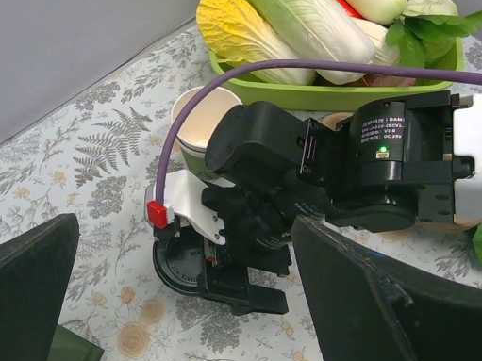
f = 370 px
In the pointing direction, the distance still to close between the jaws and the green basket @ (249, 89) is 34.6 cm.
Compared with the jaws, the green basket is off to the right.
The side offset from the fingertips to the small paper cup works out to 1.0 cm to the right.
